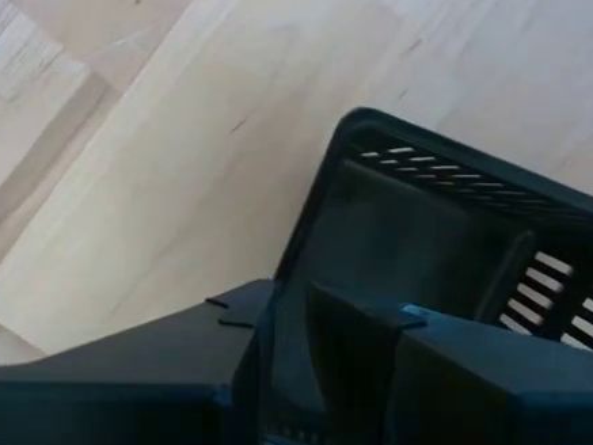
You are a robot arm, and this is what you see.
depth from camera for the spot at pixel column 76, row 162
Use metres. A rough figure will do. 0.15 metres from the camera.
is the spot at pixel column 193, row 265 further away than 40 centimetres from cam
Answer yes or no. no
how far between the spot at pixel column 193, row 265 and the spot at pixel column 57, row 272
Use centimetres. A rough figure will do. 5 centimetres
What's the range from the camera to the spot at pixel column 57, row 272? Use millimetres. I'd say 156 millimetres.
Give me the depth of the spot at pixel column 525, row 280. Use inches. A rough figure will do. It's roughly 7 inches from the lens.
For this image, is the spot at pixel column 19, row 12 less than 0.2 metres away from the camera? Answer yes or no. yes
